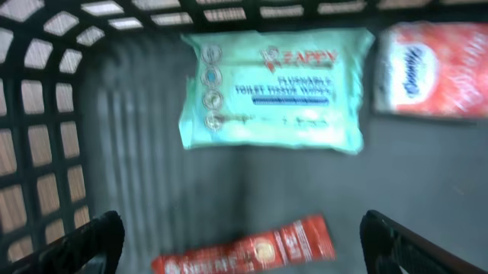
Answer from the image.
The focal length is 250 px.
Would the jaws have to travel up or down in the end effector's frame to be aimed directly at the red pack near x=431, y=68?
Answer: Up.
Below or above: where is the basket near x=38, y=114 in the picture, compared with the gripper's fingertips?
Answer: Above.
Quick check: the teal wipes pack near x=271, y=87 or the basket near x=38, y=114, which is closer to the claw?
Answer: The teal wipes pack.
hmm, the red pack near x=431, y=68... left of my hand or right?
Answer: Right.
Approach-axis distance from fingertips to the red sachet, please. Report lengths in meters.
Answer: 0.069 meters.
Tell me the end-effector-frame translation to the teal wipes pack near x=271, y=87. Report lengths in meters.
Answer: 0.018 meters to the right, 0.031 meters up, 0.090 meters forward.
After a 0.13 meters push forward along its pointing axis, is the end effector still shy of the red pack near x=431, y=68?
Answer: No.
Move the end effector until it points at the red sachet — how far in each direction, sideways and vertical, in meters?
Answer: 0.007 meters to the right, 0.095 meters down.
